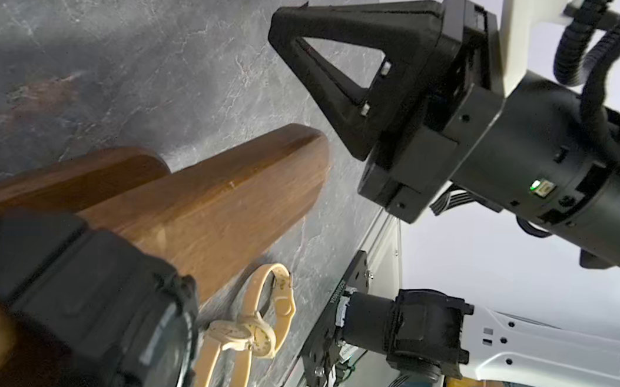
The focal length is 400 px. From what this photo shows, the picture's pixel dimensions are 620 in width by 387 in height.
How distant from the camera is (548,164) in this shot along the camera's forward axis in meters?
0.160

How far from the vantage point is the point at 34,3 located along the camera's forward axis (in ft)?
0.503

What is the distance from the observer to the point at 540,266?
750 mm

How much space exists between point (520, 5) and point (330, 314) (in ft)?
1.293

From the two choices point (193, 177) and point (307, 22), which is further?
point (307, 22)

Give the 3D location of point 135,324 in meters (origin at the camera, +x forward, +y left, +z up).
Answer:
(0.087, 0.041, -0.029)

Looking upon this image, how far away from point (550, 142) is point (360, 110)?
7.1 cm

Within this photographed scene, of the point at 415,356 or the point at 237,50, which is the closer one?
the point at 237,50

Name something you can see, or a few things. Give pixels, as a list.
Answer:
- chunky black watch (112, 329)

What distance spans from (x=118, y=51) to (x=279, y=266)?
21.1 cm

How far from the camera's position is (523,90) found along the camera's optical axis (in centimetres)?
16.1

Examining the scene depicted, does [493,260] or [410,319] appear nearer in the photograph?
[410,319]

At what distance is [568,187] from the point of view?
0.529ft

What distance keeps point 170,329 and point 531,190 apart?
14.0 cm

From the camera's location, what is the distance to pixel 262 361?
0.356 meters

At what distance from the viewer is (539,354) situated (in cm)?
39.5

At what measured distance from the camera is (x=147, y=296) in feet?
0.306

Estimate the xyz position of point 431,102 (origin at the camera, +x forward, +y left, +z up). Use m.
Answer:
(0.157, -0.044, 0.032)
